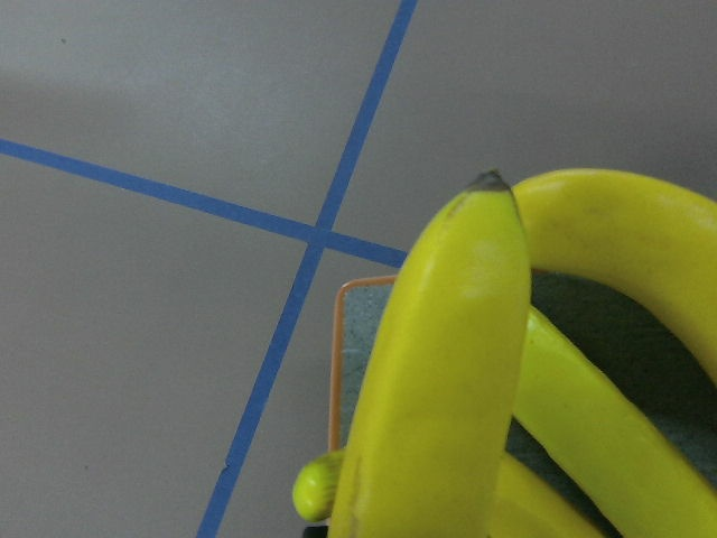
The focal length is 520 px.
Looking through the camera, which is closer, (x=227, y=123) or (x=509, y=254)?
(x=509, y=254)

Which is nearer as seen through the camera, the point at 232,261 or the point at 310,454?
the point at 310,454

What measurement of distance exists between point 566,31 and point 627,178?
0.544ft

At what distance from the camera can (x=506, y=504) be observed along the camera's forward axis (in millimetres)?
162

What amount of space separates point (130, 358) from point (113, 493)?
0.242 feet

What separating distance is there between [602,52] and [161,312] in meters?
0.291

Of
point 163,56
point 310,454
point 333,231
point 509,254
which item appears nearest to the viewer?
point 509,254

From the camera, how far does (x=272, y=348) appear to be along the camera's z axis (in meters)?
0.286

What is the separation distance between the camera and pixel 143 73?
1.176 feet

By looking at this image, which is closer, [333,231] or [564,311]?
[564,311]

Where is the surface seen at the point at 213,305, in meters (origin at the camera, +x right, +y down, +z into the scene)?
(-0.084, 0.020, 0.301)

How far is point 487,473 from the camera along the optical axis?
0.102 metres

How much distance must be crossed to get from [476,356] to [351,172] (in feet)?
0.707

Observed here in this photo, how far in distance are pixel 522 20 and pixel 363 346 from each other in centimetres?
22.1

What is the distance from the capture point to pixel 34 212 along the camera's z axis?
0.348 m

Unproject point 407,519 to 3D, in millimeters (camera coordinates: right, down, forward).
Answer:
(9, 47, 99)

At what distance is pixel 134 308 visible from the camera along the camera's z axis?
31.2 cm

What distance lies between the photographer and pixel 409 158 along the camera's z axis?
0.297 m

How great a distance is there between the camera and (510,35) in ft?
0.996

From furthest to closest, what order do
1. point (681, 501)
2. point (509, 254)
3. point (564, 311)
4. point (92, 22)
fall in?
point (92, 22), point (564, 311), point (681, 501), point (509, 254)

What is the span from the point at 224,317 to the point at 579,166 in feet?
0.692

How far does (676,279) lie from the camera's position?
0.166 metres

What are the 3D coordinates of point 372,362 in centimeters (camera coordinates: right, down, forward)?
(0.3, 2.0, 11.6)
